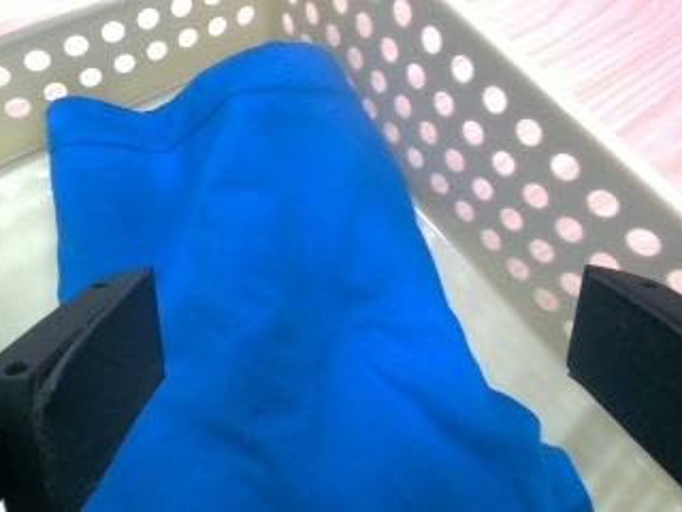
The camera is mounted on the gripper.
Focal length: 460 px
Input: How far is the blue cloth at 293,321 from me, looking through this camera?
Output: Approximately 15.2 cm.
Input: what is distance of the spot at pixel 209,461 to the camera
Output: Approximately 13.6 cm.
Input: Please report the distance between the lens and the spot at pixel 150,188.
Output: Approximately 17.5 cm.
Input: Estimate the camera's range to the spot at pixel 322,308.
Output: Approximately 16.3 cm.
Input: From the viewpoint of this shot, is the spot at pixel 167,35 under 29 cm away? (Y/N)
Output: Y.
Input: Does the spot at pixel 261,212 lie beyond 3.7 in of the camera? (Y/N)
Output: Y.
